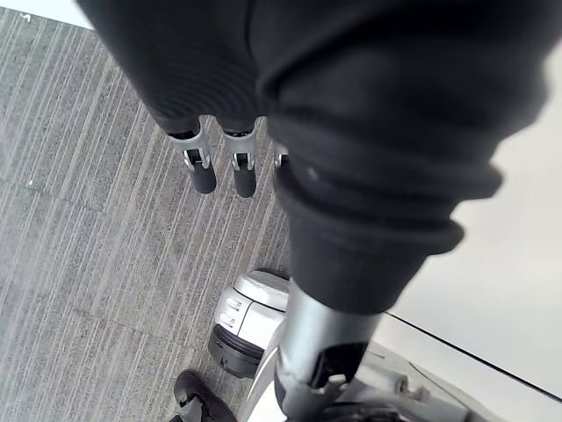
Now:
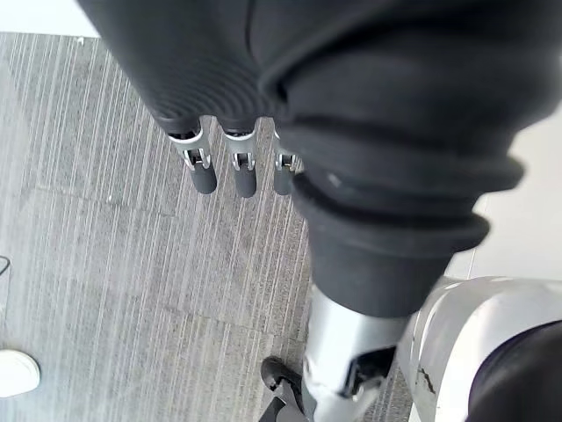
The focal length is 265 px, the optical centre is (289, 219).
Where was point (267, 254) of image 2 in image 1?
[198, 263]
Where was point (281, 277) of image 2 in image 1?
[210, 288]
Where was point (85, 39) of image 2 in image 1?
[32, 16]
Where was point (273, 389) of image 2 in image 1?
[182, 405]
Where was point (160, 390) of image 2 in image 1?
[57, 403]
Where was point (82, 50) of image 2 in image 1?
[27, 27]
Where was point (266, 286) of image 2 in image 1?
[193, 296]
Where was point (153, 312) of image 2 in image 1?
[60, 314]
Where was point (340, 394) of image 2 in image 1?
moved
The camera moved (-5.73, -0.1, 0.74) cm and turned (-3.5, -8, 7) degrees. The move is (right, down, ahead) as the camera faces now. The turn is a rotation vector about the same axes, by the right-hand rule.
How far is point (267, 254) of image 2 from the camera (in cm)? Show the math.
Same point in image 1: (198, 263)
Lens distortion: small
Corrected for the turn = (198, 263) rotated by (3.5, 8, -7) degrees = (243, 253)
Parallax in x = 243 - 267 = -24 px
Pixels from centre = 243 - 289 = -46 px
Depth = (focal length * move right - pixels from centre * move ahead) / parallax = (265 * (-5.73) - (-46) * 0.74) / (-24) = (-1518.45 - (-34.04)) / (-24) = -1484.41 / (-24) = 61.9 cm
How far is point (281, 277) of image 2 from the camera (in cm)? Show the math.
Same point in image 1: (210, 288)
Lens distortion: small
Corrected for the turn = (210, 288) rotated by (3.5, 8, -7) degrees = (257, 276)
Parallax in x = 257 - 281 = -24 px
Pixels from centre = 257 - 289 = -32 px
Depth = (focal length * move right - pixels from centre * move ahead) / parallax = (265 * (-5.73) - (-32) * 0.74) / (-24) = (-1518.45 - (-23.68)) / (-24) = -1494.77 / (-24) = 62.3 cm
